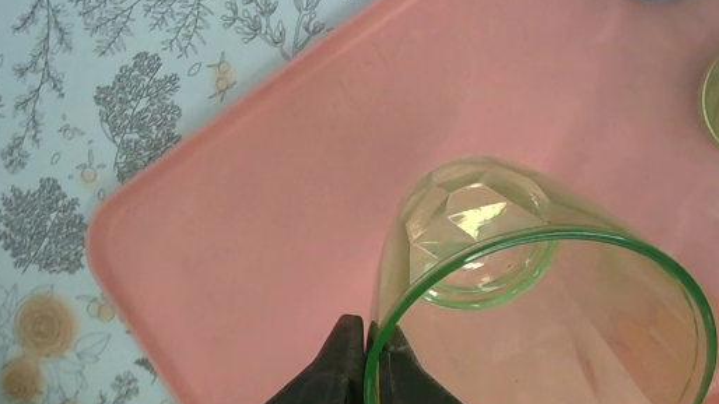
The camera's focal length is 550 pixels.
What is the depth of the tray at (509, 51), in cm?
29.2
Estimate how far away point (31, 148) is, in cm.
31.9
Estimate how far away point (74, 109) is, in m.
0.31
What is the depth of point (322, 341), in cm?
30.7
